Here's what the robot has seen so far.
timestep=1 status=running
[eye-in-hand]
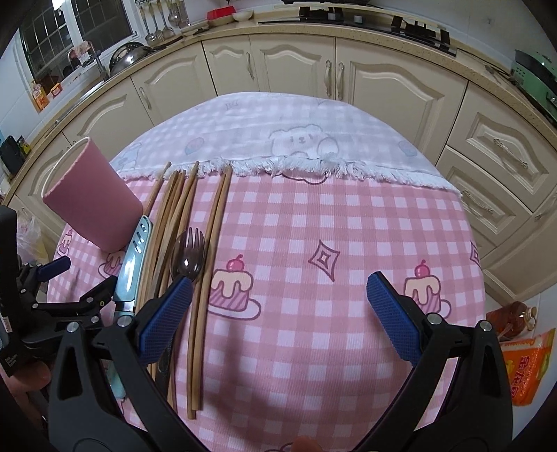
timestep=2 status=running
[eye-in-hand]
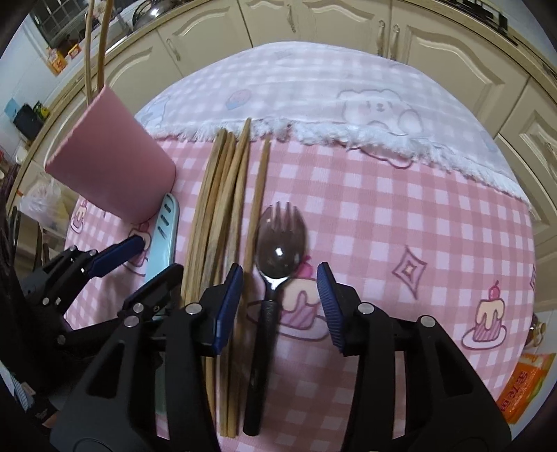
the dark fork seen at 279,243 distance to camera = 13.2 cm
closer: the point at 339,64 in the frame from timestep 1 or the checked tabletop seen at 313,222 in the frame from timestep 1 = the checked tabletop seen at 313,222 in the frame from timestep 1
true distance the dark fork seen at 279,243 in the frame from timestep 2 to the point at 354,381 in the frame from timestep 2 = 10.3 cm
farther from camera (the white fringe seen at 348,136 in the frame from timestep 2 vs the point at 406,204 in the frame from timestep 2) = the white fringe seen at 348,136 in the frame from timestep 2
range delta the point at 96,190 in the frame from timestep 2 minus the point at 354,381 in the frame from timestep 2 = 2.0 cm
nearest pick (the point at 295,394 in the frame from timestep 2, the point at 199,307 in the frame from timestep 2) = the point at 199,307 in the frame from timestep 2
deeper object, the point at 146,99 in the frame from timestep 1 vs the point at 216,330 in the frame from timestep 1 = the point at 146,99 in the frame from timestep 1
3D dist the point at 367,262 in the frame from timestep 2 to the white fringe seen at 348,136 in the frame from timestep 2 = 9.6 cm
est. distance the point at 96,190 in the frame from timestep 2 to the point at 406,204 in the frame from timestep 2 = 22.7 cm
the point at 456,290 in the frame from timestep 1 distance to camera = 12.6 cm
